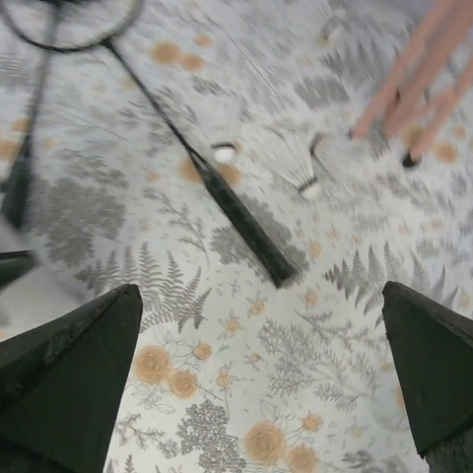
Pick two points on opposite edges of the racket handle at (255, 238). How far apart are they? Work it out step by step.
True span ≈ 17.2 cm
Opposite edges: (201, 166), (288, 281)
Span in pixels = √((288 - 201)² + (281 - 166)²) = 144 px
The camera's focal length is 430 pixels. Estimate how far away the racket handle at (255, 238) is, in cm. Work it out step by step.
Distance from the camera = focal length · true span / span in pixels = 430 · 17.2 / 144 = 51.4 cm
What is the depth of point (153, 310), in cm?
48.2
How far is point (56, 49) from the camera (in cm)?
58.0
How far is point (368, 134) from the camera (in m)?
0.554
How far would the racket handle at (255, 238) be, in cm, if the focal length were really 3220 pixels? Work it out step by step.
Distance from the camera = focal length · true span / span in pixels = 3220 · 17.2 / 144 = 384.6 cm
